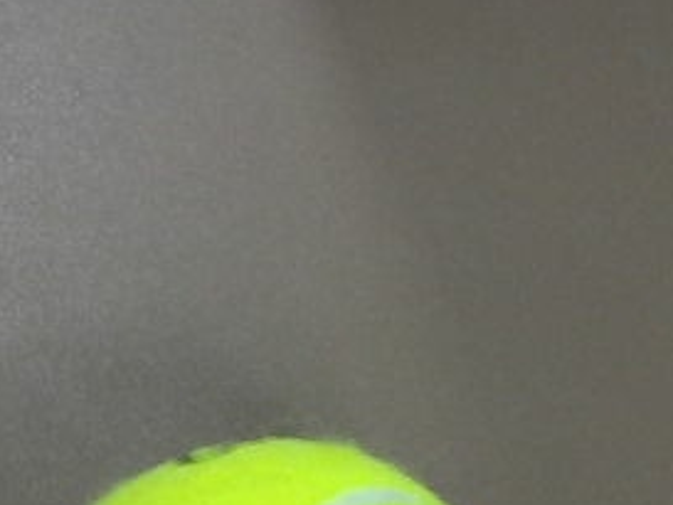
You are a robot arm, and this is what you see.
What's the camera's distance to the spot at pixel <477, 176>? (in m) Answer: I'd say 0.238 metres.
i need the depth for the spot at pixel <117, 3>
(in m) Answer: It's roughly 0.229 metres from the lens.
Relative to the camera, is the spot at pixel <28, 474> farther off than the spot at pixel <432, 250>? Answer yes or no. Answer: No.
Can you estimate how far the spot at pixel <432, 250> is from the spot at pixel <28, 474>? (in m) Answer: They're about 0.089 metres apart.
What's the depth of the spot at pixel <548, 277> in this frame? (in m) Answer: 0.233 metres from the camera.
